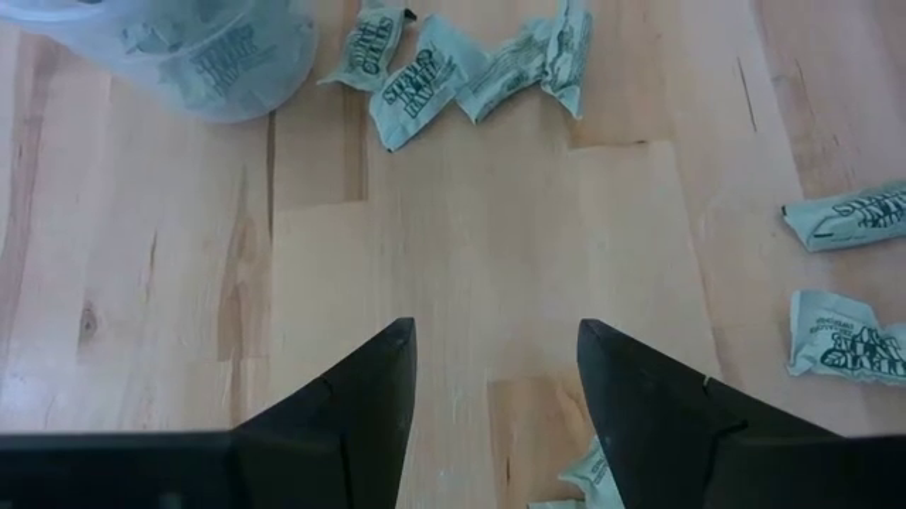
From the viewpoint of someone standing in front of the camera but facing toward the lens, on which side, right or left, does the green-and-white sachet at (373, 40) sit relative to the green packet at (851, 219)?
right
If the green packet at (851, 219) is tapped gently on its left side as the camera sees it, so it shifts a bit, are the green-and-white sachet at (373, 40) and the green packet at (851, 219) closer together or further apart afterwards?
further apart
If the screen darkens row by row starting at the bottom, which of the green-and-white sachet at (373, 40) or the green packet at (851, 219) goes dark first?
the green packet
